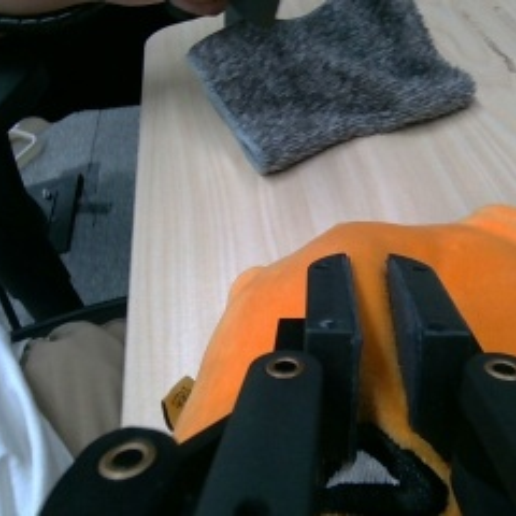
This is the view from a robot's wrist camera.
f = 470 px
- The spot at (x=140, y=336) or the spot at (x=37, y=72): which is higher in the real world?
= spot at (x=37, y=72)
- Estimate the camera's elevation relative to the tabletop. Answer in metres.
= 0.194
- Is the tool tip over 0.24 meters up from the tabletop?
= no
